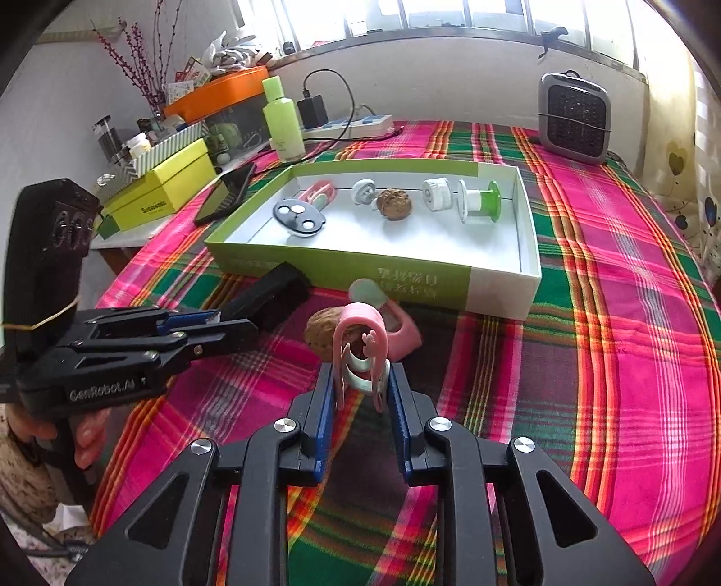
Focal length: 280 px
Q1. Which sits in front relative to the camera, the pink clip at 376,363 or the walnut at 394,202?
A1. Pretty sure it's the pink clip.

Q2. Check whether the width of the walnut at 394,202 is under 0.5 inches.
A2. no

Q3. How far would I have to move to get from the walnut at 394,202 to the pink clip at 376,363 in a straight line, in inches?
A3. It comes to 5.8 inches.

